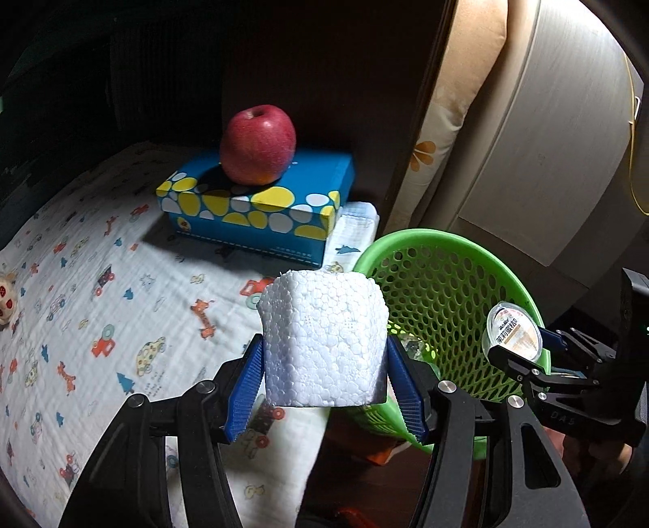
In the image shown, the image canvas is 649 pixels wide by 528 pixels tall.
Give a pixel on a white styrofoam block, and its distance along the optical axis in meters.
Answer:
[324,341], 0.103 meters

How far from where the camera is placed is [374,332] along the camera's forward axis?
107 millimetres

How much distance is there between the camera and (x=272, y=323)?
0.111m

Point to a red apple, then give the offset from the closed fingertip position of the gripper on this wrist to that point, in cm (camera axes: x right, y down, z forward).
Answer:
[257, 144], offset (-6.2, -15.8, 7.4)

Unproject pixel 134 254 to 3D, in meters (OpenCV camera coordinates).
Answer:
(-0.270, -0.031, 0.282)

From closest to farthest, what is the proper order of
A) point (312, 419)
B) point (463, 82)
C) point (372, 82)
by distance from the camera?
point (312, 419), point (372, 82), point (463, 82)

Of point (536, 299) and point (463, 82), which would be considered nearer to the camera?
point (463, 82)

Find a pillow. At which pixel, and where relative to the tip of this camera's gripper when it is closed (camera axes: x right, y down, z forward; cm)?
(446, 121), offset (29.9, -41.1, 34.0)

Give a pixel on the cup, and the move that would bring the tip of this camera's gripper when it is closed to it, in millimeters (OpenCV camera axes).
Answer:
(513, 332), offset (174, 17, 45)

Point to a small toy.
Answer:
(5, 296)

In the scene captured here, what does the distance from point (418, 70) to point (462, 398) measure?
0.335 metres

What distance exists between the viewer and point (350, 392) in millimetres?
97

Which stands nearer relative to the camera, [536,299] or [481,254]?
[481,254]

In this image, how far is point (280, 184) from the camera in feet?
0.837

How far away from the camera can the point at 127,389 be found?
0.584 ft

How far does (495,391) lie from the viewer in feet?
0.837

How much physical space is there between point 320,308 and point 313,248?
17.1 centimetres

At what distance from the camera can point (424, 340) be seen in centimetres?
43.0

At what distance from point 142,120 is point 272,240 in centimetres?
68.0

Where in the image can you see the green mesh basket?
(446, 252)

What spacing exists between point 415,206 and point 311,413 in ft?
2.188

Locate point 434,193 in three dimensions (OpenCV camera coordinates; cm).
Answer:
(39.4, -29.5, 79.3)

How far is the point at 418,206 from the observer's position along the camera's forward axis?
0.847m
